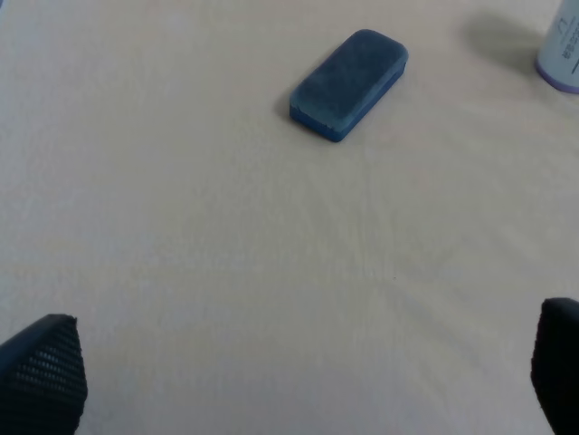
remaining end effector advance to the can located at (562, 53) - 0.379 meters
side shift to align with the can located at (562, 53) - right 0.226 meters
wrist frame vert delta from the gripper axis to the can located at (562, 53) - up 0.013 meters
